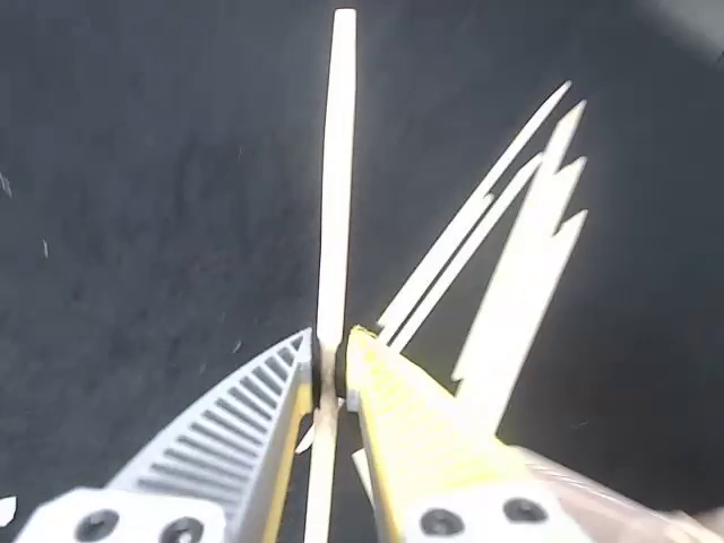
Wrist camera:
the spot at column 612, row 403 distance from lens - 32.4 centimetres
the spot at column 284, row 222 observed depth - 32.6 centimetres
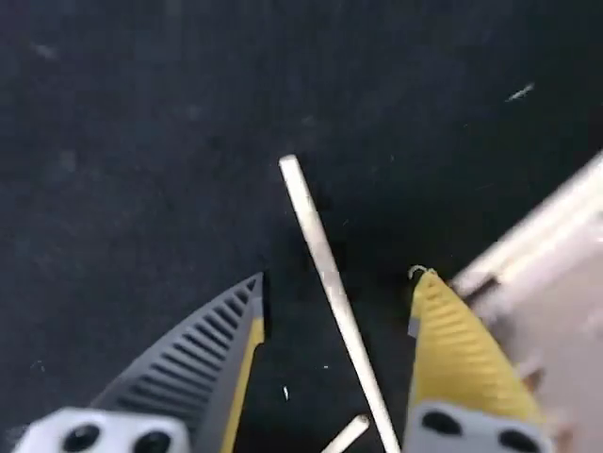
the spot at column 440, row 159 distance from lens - 12.2 centimetres
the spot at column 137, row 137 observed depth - 12.1 centimetres
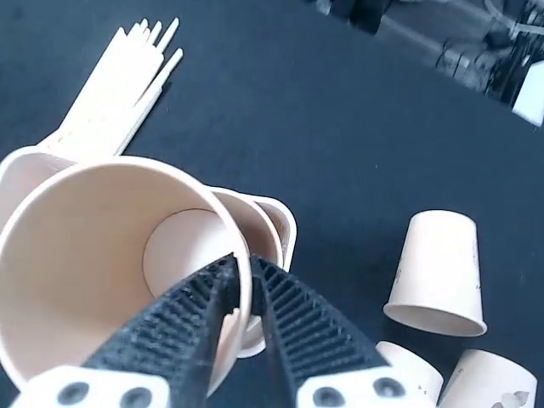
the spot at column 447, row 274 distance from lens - 29.0 centimetres
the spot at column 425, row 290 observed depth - 28.7 centimetres
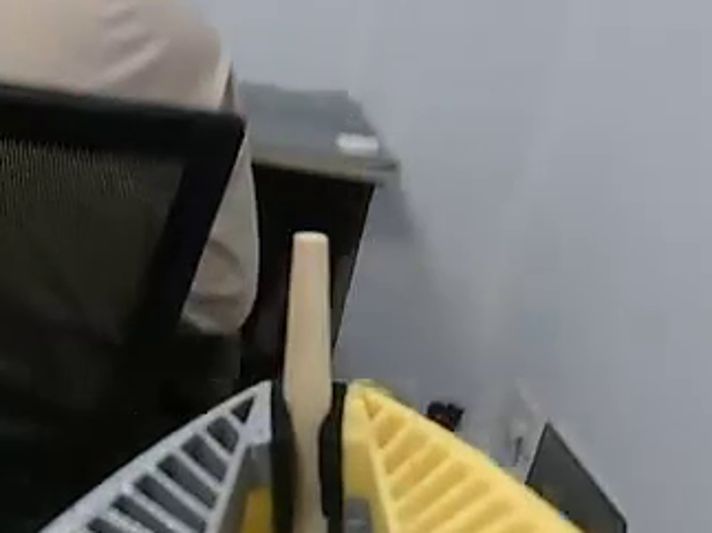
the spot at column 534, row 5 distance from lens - 173.4 centimetres
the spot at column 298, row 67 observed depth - 191.2 centimetres
